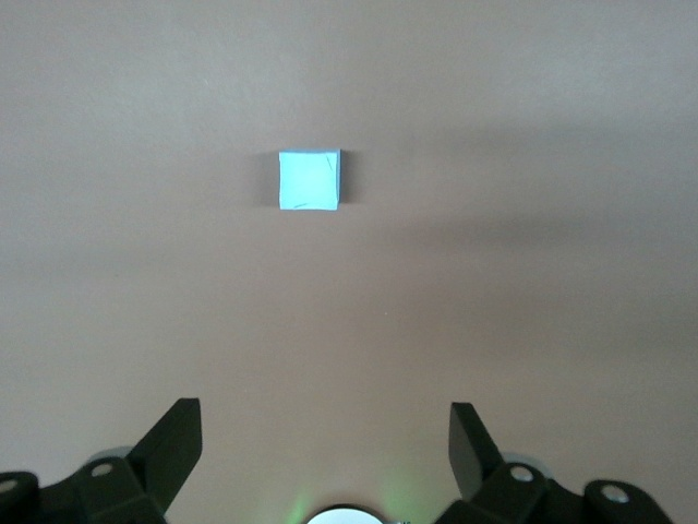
estimated width of the light blue block = 0.061 m.
the light blue block observed depth = 0.441 m.
